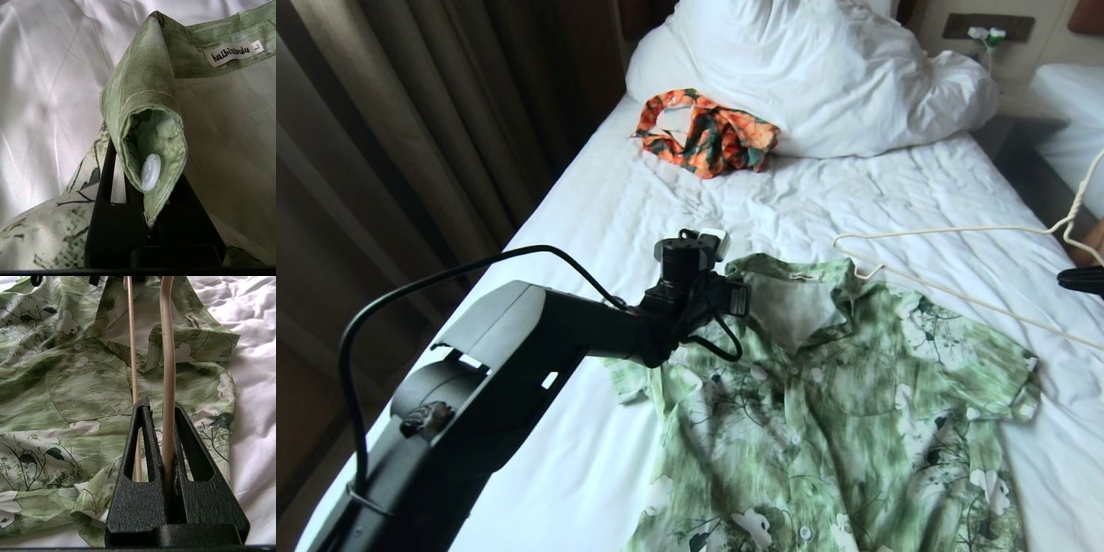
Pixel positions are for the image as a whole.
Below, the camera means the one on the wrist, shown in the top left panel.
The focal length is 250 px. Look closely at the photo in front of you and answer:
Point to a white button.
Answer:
[150, 171]

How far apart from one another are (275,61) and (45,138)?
0.637ft

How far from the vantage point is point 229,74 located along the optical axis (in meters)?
0.204

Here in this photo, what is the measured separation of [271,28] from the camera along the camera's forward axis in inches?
8.66

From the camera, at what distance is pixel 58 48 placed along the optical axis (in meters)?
0.180

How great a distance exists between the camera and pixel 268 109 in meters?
0.197

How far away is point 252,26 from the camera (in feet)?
0.714

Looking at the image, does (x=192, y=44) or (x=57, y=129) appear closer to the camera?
(x=57, y=129)

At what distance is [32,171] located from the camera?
140 mm

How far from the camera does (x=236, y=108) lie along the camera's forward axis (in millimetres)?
192

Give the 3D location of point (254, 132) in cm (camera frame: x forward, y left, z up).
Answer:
(18.6, -8.1, 0.4)

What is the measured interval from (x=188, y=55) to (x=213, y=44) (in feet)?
0.086

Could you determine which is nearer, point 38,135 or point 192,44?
point 38,135

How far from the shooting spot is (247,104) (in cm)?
19.6

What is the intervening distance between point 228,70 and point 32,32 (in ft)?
0.508

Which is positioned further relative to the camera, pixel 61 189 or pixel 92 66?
pixel 92 66

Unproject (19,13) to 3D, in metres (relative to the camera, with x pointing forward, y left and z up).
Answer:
(0.185, 0.093, 0.097)

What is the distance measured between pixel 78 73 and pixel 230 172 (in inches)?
4.88
